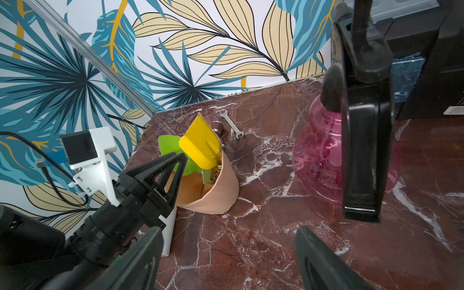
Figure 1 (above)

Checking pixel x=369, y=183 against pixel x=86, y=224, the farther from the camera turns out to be pixel x=86, y=224.
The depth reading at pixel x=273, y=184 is 14 inches.
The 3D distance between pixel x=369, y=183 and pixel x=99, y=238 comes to 11 inches.
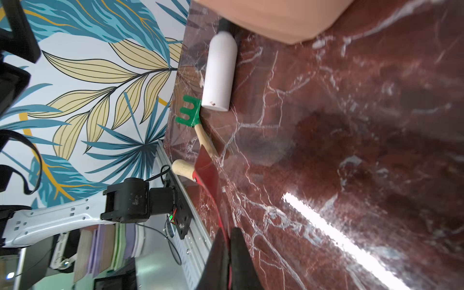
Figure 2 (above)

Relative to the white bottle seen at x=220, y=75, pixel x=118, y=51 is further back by 10 inches.
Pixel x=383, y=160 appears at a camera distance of 5 inches.
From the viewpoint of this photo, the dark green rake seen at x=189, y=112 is 15 inches away.
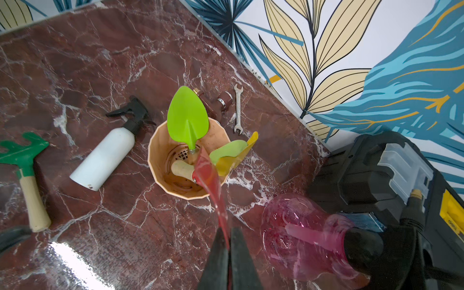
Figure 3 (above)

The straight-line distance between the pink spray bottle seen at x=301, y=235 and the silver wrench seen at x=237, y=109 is 12 inches.
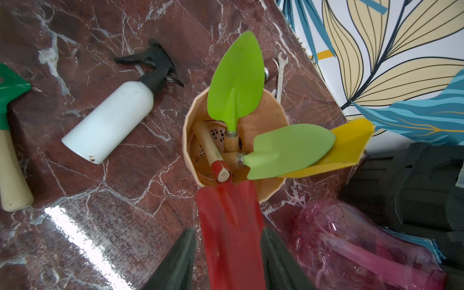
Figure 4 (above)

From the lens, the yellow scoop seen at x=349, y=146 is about 5 inches away.
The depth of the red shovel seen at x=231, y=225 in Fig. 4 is 6 inches.
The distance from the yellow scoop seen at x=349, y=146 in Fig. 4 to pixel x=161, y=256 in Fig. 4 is 11 inches.
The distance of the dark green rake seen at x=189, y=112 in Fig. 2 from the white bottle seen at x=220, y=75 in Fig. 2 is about 6 inches.
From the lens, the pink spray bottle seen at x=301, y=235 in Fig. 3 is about 12 inches away.
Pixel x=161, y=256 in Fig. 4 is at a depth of 10 inches.
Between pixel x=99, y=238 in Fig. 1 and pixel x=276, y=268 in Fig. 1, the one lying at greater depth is pixel x=276, y=268 in Fig. 1.
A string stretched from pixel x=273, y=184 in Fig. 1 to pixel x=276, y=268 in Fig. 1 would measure 6 inches.
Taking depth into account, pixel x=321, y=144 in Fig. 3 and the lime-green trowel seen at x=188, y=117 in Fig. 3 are 17 inches apart.
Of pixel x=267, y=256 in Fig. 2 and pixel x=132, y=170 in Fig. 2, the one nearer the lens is pixel x=267, y=256 in Fig. 2.
